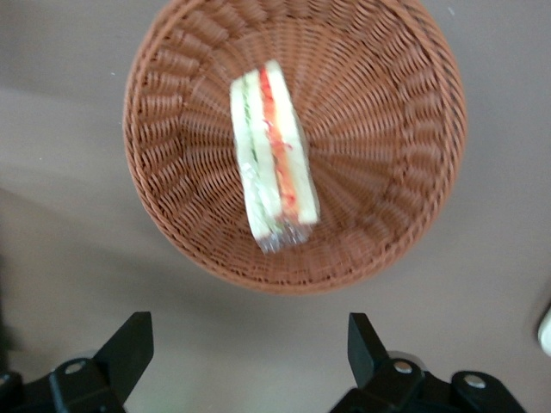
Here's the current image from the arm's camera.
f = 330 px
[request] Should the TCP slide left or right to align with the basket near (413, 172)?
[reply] Right.
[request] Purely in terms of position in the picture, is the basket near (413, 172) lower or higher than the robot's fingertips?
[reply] Higher.
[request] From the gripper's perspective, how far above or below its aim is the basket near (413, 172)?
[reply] Up 6.3 cm.
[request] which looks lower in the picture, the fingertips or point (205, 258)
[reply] The fingertips.
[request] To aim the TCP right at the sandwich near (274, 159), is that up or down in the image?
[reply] Up.
